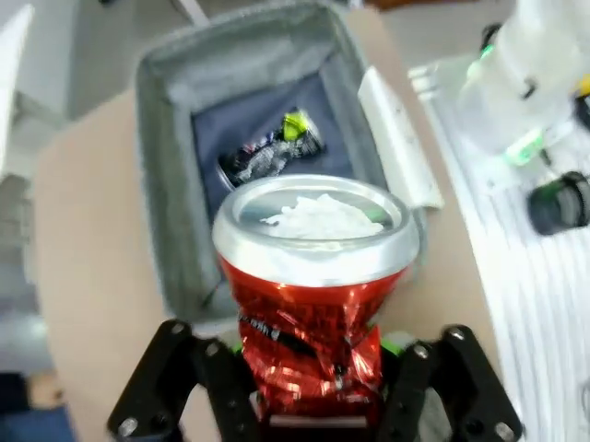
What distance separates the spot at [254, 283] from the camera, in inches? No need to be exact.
4 inches
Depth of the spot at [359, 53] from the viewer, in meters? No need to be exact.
0.27 meters
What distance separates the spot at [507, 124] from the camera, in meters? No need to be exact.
0.37 meters
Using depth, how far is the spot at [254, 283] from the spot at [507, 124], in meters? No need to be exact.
0.44 meters
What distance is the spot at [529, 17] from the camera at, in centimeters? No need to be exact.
24 centimeters
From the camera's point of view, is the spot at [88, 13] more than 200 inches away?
No
